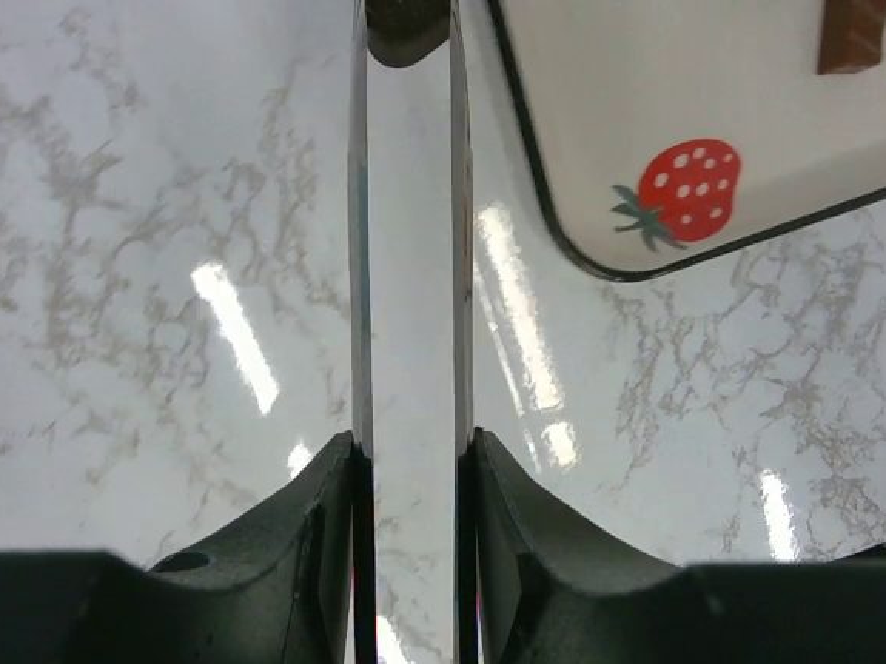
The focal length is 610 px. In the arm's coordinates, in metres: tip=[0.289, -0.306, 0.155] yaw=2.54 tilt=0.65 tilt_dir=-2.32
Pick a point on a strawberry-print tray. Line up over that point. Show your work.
Strawberry-print tray: pixel (686, 137)
Spot straight below the gripper: (382, 341)
Error right in the picture ≈ 0.140 m
Error up in the picture ≈ 0.093 m
Picture right, in the arm's axes = (cos(yaw), sin(yaw)) = (cos(2.54), sin(2.54)) = (-0.824, 0.566)
Picture up, in the arm's axes = (-sin(yaw), cos(yaw)) = (-0.566, -0.824)
Move = error right · picture right + error up · picture up = 0.140 · (-0.824, 0.566) + 0.093 · (-0.566, -0.824) = (-0.168, 0.003) m
Target = tip + move = (0.289, -0.306) + (-0.168, 0.003) = (0.121, -0.303) m
Length of the move = √((-0.168)² + 0.003²) = 0.168 m
Lined up before the move (within 0.02 m)? 0.168 ≥ 0.02, so no
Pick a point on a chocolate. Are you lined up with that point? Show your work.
Chocolate: pixel (851, 46)
Spot straight below the gripper: (382, 341)
Error right in the picture ≈ 0.203 m
Error up in the picture ≈ 0.128 m
Picture right, in the arm's axes = (cos(yaw), sin(yaw)) = (cos(2.54), sin(2.54)) = (-0.824, 0.566)
Picture up, in the arm's axes = (-sin(yaw), cos(yaw)) = (-0.566, -0.824)
Move = error right · picture right + error up · picture up = 0.203 · (-0.824, 0.566) + 0.128 · (-0.566, -0.824) = (-0.240, 0.009) m
Target = tip + move = (0.289, -0.306) + (-0.240, 0.009) = (0.049, -0.297) m
Length of the move = √((-0.240)² + 0.009²) = 0.240 m
Lined up (within 0.02 m)? 0.240 ≥ 0.02, so no
